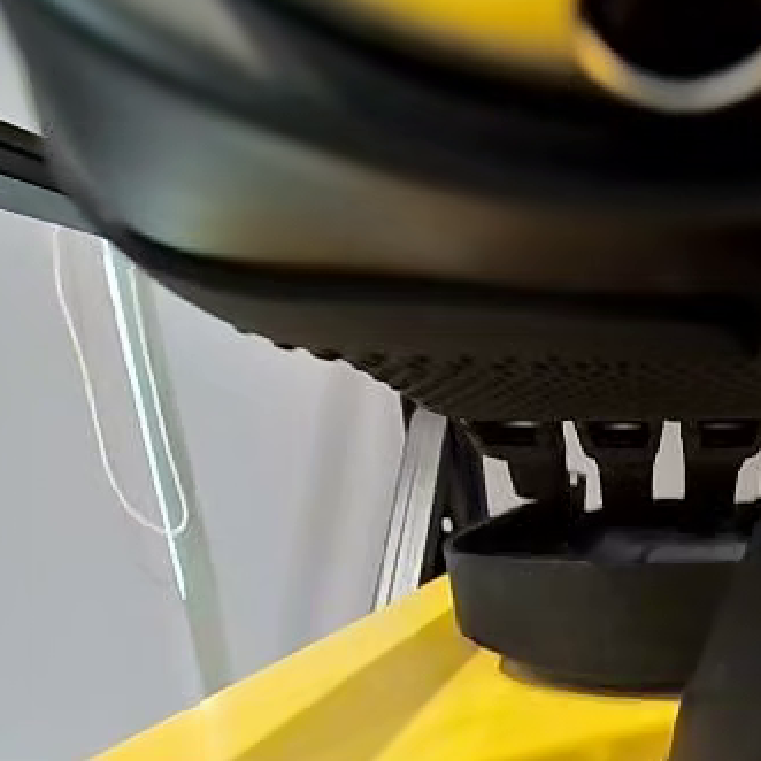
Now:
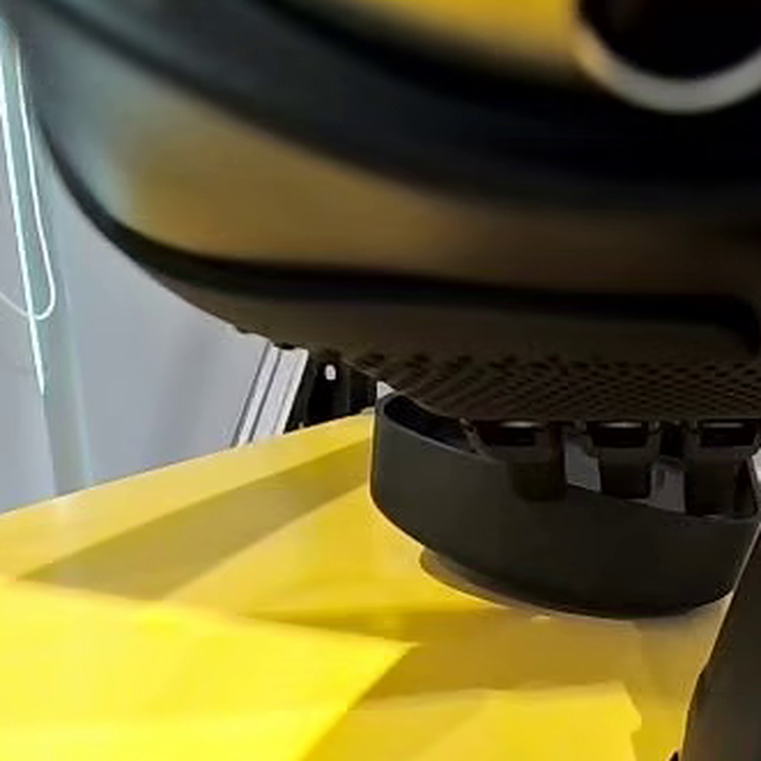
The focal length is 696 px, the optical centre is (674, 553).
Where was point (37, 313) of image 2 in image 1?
[174, 529]
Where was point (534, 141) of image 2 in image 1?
on the gripper
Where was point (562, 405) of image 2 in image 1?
on the gripper
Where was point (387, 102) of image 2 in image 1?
on the gripper
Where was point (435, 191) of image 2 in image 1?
on the gripper
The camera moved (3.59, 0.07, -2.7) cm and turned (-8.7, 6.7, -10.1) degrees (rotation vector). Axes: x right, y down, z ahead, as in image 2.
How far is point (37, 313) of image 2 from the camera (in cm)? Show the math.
Match in image 1: (174, 529)
Lens distortion: small
Without the rotation = (174, 529) rotated by (8.7, -6.7, 10.1) degrees = (46, 307)
Shift in x = 46 - 37 = 9 px, too small to triangulate
Depth: about 81.8 cm
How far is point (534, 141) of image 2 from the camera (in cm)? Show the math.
Match in image 1: it moves with the camera, so can't triangulate
Depth: about 4.8 cm
